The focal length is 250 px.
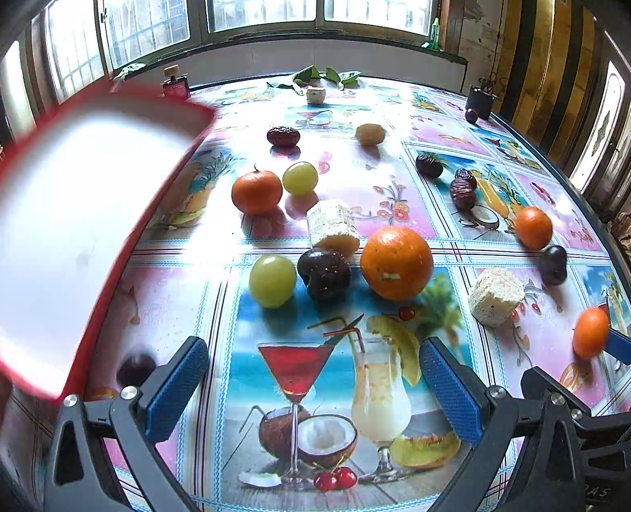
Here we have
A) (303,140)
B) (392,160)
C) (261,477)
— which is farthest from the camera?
(303,140)

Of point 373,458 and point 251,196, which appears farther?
point 251,196

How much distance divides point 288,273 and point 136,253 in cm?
11.9

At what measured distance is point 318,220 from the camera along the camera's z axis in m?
0.13

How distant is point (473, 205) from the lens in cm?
16.9

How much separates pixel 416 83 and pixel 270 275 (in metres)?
0.61

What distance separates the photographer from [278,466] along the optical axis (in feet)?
0.24

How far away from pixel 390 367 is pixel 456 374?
36mm

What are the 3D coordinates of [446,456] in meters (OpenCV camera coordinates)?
(0.059, 0.088, 0.073)

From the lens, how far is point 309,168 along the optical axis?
0.17 m

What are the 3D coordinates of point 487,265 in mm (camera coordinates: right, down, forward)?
(116, 5, 141)

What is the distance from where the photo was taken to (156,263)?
140mm

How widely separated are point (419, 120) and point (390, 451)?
1.214 feet

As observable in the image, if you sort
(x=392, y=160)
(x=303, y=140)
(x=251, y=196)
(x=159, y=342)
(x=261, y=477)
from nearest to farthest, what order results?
(x=261, y=477)
(x=159, y=342)
(x=251, y=196)
(x=392, y=160)
(x=303, y=140)

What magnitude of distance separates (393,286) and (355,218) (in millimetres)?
66

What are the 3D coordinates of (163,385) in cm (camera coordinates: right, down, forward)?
(-5.3, 4.4, 6.7)

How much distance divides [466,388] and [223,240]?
15.1cm

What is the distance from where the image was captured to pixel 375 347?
0.364ft

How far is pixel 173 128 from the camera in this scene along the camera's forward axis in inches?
8.07

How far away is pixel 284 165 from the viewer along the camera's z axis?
204mm

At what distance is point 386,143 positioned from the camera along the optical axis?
0.24 metres

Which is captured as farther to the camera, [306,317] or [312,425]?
[306,317]

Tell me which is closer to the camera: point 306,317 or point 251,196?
point 306,317
